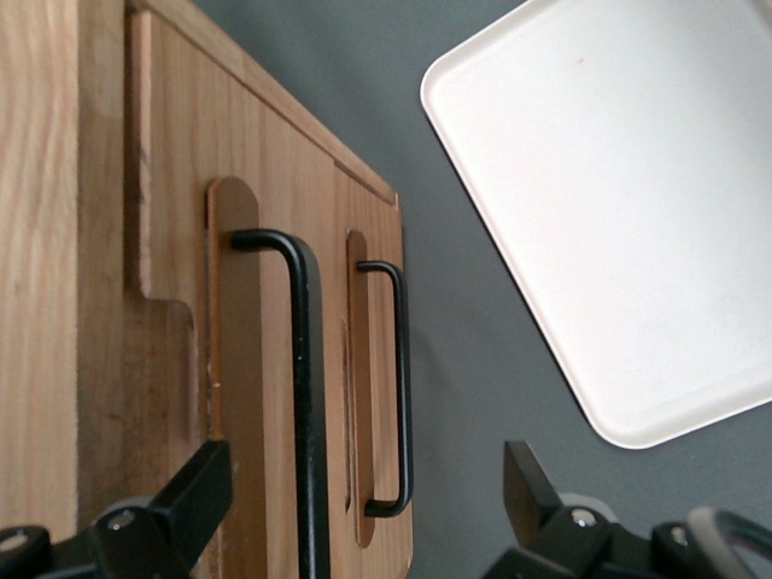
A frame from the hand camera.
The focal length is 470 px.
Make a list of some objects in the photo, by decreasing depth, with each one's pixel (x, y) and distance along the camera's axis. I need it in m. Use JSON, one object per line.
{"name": "white tray", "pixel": [615, 156], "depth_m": 0.394}
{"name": "wooden cabinet", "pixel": [130, 130], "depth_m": 0.145}

